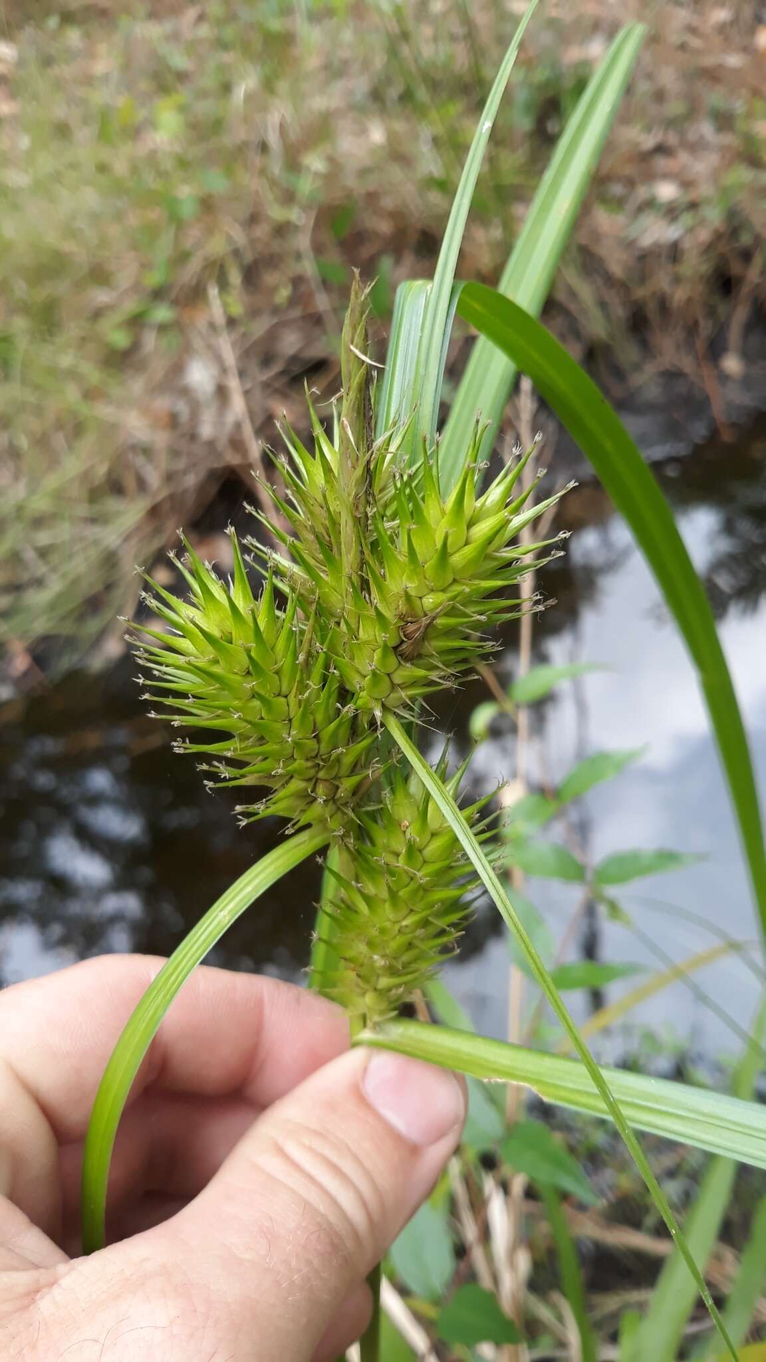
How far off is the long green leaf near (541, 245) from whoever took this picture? Approximately 150 millimeters.
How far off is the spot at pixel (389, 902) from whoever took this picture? Approximately 119 millimeters.
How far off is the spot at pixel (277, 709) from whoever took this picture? Approximately 107 millimeters.
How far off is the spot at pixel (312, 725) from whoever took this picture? Approximately 108 millimeters.
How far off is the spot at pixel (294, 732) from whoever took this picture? Approximately 107 millimeters.
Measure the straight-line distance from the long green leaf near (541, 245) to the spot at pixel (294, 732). Somewhere around 87 millimeters.
